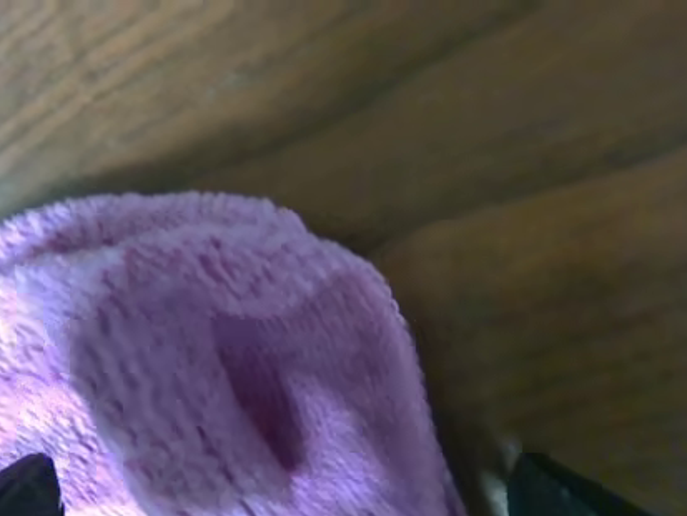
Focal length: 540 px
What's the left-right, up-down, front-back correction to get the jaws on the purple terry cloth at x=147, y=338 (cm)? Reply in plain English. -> Travel 2.0 cm to the left, 3.0 cm up and 0.3 cm forward.
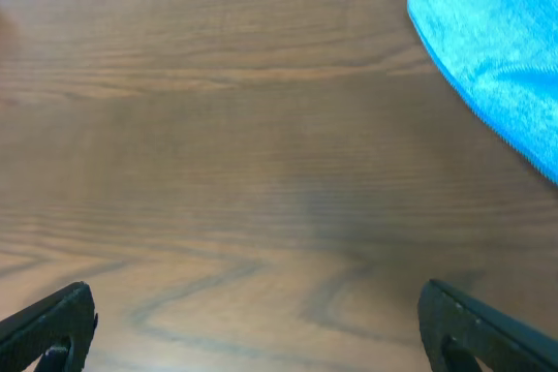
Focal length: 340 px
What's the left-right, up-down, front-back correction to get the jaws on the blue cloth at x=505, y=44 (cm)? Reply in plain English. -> Travel 22.3 cm to the right, 6.2 cm up and 24.8 cm forward.
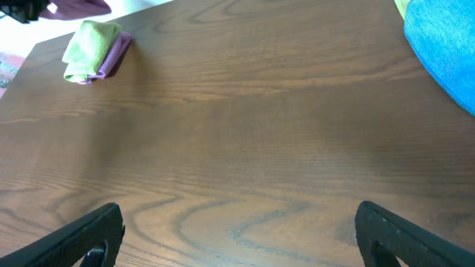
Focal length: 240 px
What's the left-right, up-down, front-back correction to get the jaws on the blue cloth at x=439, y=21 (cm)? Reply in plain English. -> Travel 28.2 cm to the right, 7.4 cm up and 29.6 cm forward.
